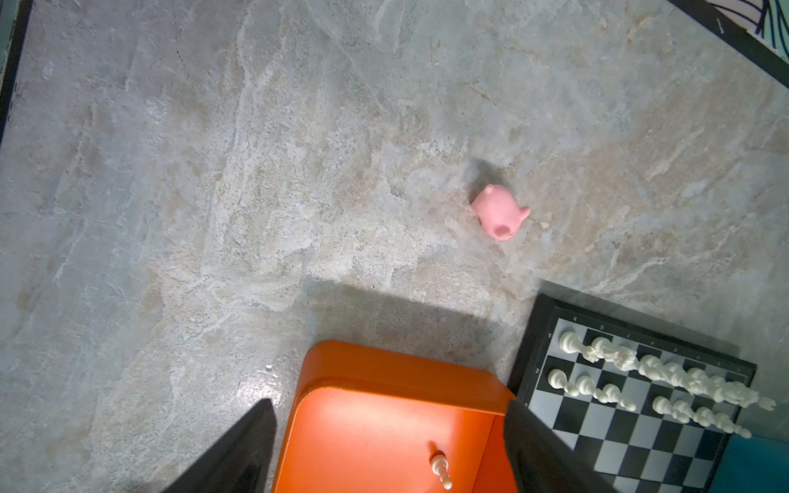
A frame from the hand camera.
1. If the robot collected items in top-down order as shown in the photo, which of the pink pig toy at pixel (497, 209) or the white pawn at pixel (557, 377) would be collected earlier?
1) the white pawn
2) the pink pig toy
2
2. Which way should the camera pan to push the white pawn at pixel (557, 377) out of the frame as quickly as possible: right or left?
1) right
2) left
2
